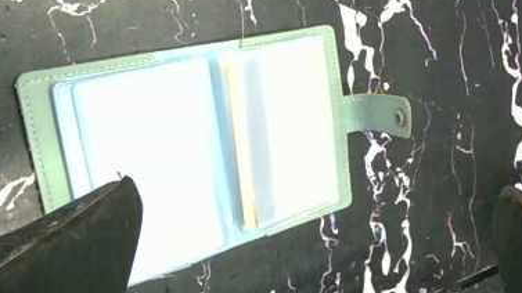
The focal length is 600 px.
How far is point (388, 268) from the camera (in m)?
0.374
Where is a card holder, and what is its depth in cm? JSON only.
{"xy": [220, 120], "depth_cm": 29.2}
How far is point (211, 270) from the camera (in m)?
0.304
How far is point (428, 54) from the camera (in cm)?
37.2
